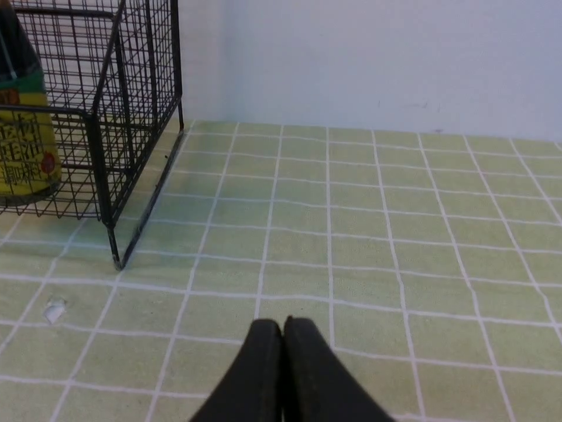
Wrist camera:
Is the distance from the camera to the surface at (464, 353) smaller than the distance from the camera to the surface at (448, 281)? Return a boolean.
true
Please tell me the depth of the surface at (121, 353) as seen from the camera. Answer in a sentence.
The range from the camera to the surface at (121, 353) is 31.4 centimeters.
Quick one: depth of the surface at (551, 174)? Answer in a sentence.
The estimated depth of the surface at (551, 174) from the camera is 52.4 centimeters.
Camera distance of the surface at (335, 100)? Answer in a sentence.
The distance from the camera to the surface at (335, 100) comes out to 56.6 centimeters.
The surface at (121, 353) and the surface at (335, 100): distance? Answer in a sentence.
Between the surface at (121, 353) and the surface at (335, 100), the distance is 35.7 centimeters.
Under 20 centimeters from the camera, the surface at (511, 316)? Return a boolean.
false
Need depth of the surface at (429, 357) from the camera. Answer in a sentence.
The distance from the camera to the surface at (429, 357) is 32.7 centimeters.
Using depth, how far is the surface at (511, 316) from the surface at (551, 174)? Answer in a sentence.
The surface at (551, 174) lies at a distance from the surface at (511, 316) of about 22.1 centimeters.
